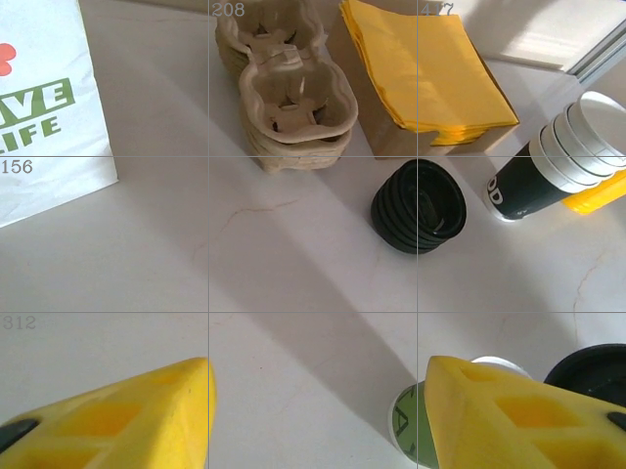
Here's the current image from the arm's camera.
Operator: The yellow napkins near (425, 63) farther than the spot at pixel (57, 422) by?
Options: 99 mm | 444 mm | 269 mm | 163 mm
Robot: 444 mm
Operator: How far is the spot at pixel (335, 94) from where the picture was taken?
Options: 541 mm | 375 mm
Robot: 375 mm
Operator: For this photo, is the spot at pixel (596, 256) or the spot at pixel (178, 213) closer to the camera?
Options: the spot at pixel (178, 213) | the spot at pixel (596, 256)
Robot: the spot at pixel (178, 213)
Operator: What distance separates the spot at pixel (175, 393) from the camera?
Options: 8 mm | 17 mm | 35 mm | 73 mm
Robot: 73 mm
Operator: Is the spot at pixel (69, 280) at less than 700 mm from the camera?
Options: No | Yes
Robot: Yes
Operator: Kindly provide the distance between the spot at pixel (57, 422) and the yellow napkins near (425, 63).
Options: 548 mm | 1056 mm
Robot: 548 mm
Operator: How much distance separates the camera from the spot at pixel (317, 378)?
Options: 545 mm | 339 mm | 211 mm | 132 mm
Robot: 339 mm
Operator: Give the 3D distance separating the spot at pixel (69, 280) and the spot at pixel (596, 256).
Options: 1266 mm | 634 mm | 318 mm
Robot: 634 mm
